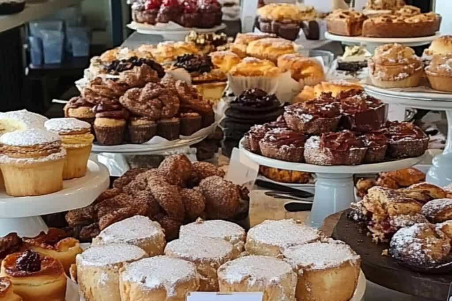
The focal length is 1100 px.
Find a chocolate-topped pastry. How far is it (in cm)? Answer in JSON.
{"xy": [335, 149], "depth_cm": 155.6}
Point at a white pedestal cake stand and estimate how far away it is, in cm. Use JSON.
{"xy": [332, 181], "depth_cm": 162.0}
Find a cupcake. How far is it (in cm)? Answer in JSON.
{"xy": [73, 144], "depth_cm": 150.5}
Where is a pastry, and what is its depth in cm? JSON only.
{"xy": [278, 236], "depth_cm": 126.2}
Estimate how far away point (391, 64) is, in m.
1.938
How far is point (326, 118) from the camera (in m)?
1.624
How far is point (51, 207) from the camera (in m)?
1.410
